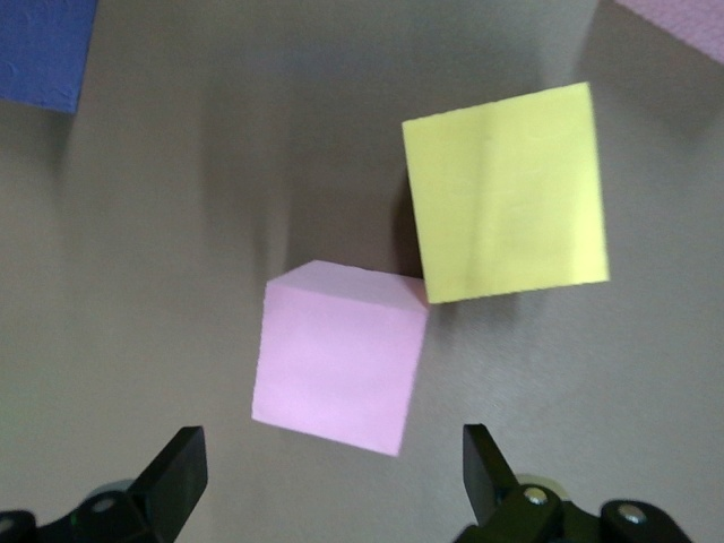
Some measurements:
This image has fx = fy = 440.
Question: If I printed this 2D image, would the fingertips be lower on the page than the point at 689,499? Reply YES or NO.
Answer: NO.

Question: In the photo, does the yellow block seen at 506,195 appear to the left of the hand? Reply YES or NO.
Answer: NO.

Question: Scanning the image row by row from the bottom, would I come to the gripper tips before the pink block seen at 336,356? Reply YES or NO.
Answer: YES.

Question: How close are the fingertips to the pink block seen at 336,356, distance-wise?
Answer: 2.9 cm.

